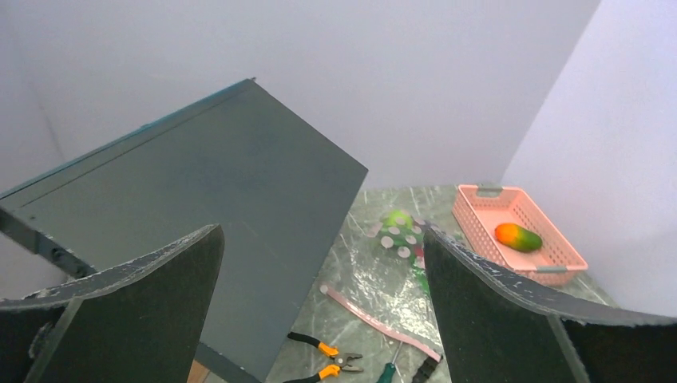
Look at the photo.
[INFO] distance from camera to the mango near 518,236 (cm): 87
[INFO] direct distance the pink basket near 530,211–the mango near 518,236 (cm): 13
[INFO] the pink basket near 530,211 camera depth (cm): 95
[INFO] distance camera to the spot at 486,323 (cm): 9
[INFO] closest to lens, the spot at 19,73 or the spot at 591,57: spot at 19,73
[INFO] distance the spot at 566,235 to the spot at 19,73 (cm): 125
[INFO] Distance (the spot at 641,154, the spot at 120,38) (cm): 108
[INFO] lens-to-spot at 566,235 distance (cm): 94
